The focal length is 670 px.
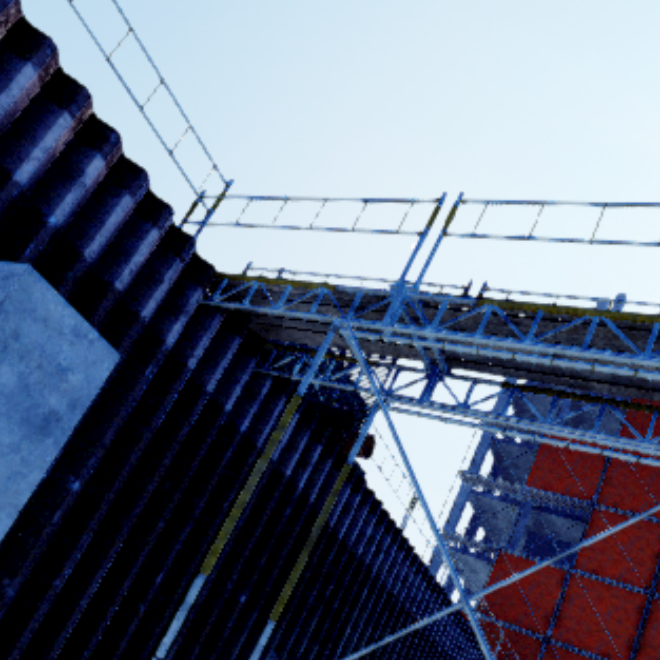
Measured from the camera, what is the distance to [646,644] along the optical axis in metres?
31.0

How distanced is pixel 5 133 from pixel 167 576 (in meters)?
5.70

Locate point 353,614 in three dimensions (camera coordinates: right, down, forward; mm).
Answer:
(486, 5964, 13311)

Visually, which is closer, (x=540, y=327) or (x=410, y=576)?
(x=540, y=327)

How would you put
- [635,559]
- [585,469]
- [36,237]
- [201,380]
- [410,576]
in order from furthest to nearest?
[585,469] > [635,559] > [410,576] > [201,380] > [36,237]

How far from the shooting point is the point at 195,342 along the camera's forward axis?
879 centimetres

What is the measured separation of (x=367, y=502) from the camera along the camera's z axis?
520 inches

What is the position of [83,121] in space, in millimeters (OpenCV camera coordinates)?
(-2521, -2050, 7315)

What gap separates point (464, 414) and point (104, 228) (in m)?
4.48

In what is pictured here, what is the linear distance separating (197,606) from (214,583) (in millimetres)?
536

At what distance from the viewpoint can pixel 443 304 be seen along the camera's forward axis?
23.2ft

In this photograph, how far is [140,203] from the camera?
8018 millimetres

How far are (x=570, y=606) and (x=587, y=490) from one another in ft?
22.3

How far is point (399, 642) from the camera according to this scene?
50.8ft

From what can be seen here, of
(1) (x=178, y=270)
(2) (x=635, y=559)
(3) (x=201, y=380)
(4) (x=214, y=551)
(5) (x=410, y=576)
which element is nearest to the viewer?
(4) (x=214, y=551)

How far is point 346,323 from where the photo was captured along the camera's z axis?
7.27 m

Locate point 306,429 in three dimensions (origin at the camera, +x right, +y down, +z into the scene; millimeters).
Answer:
(-393, 1693, 11114)

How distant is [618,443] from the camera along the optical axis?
22.7ft

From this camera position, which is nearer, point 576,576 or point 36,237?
point 36,237

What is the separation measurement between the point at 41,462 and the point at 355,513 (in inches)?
425

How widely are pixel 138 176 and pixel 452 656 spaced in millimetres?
17031

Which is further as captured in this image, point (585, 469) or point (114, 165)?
point (585, 469)

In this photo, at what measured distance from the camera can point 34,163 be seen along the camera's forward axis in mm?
6745
